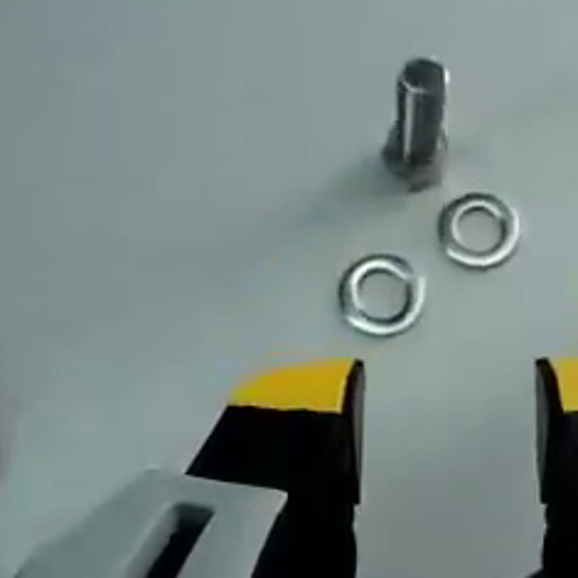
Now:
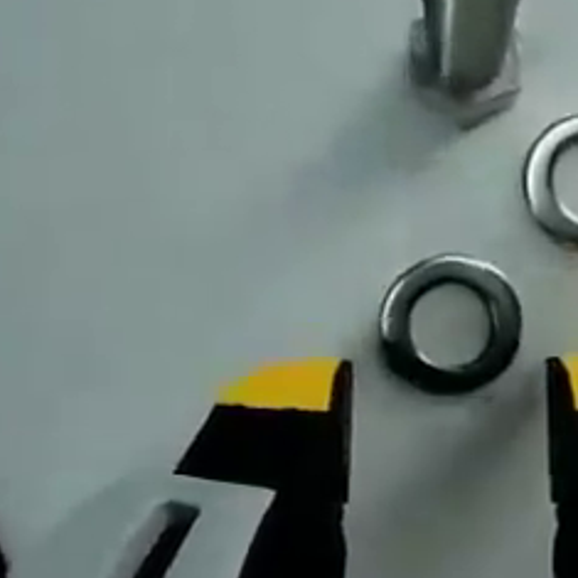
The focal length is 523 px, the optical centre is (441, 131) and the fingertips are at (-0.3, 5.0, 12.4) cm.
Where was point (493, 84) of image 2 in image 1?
[428, 166]
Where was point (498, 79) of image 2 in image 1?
[430, 164]
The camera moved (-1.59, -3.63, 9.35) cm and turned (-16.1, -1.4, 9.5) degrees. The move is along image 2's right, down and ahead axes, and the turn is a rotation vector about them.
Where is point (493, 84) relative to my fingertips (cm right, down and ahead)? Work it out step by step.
In image 1: (428, 166)
Lens distortion: small
With the camera's turn undone = (428, 166) rotated by (16.1, 1.4, -9.5) degrees = (434, 19)
Shift in y = 19 - 84 = -65 px
Pixels from centre = 19 - 131 = -112 px
Depth = (focal length × move down - pixels from centre × move ahead) / shift = (523 × (-3.63) - (-112) × 9.35) / (-65) = (-1898.49 - (-1047.2)) / (-65) = -851.29 / (-65) = 13.1 cm
Right of the camera = (x - centre x) × depth / focal length = (493 - 441) × 13.1 / 523 = 1.3 cm
Down from the camera = (y - centre y) × depth / focal length = (84 - 131) × 13.1 / 523 = -1.2 cm
From the fingertips = (right, down, depth) - fingertips = (1.3, -1.2, 13.1) - (-0.3, 5.0, 12.4) = (1.6, -6.2, 0.7) cm
Between the fingers? no
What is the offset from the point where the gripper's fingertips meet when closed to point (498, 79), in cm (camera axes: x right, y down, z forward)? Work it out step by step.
In image 1: (430, 164)
Lens distortion: small
With the camera's turn undone = (430, 164) rotated by (16.1, 1.4, -9.5) degrees = (436, 16)
Shift in y = 16 - 79 = -63 px
Pixels from centre = 16 - 131 = -115 px
Depth = (focal length × move down - pixels from centre × move ahead) / shift = (523 × (-3.63) - (-115) × 9.35) / (-63) = (-1898.49 - (-1075.25)) / (-63) = -823.24 / (-63) = 13.1 cm
Right of the camera = (x - centre x) × depth / focal length = (498 - 441) × 13.1 / 523 = 1.4 cm
Down from the camera = (y - centre y) × depth / focal length = (79 - 131) × 13.1 / 523 = -1.3 cm
From the fingertips = (right, down, depth) - fingertips = (1.4, -1.3, 13.1) - (-0.3, 5.0, 12.4) = (1.7, -6.3, 0.7) cm
Between the fingers? no
